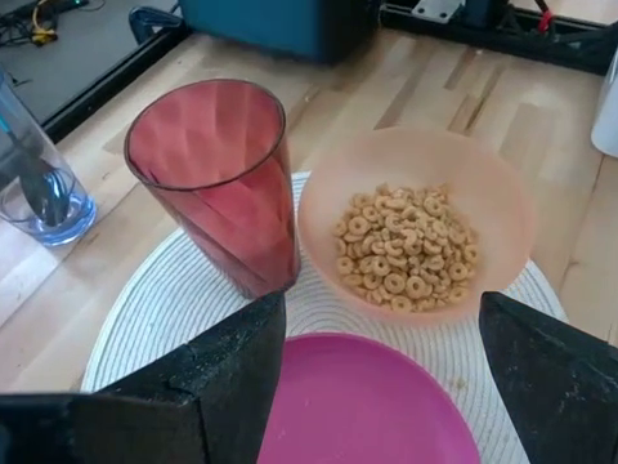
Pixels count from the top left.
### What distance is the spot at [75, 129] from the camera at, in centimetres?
Maybe 51.0 centimetres.

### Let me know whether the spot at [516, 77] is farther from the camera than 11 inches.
Yes.

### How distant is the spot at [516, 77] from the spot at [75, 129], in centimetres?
It comes to 52.3 centimetres.

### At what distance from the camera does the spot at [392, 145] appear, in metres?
0.361 metres or so.

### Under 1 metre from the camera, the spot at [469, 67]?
Yes.

